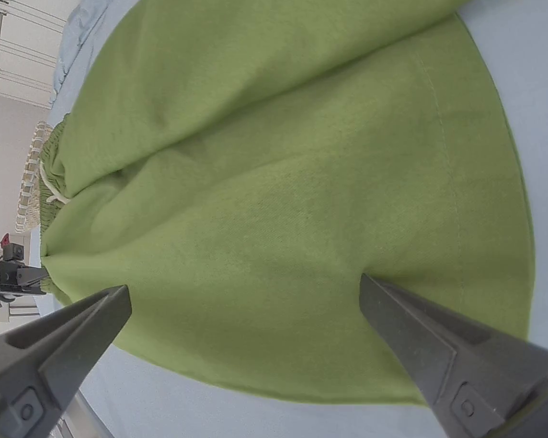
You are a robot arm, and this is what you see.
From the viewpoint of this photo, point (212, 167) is 12.8 cm away.
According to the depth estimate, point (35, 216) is 38.6 cm from the camera.
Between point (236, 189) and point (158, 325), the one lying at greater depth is point (158, 325).
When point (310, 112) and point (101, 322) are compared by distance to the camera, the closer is point (101, 322).
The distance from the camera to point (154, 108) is 12.1 cm.
